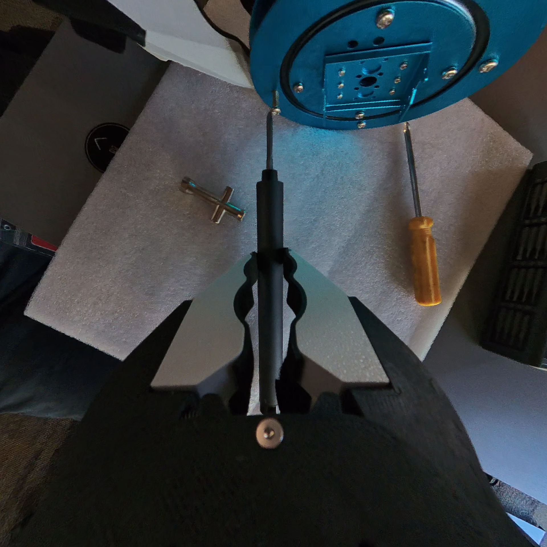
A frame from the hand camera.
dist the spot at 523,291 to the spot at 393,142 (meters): 0.16
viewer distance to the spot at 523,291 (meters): 0.19
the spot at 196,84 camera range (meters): 0.16
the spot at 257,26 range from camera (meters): 0.10
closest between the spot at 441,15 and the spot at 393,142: spot at 441,15
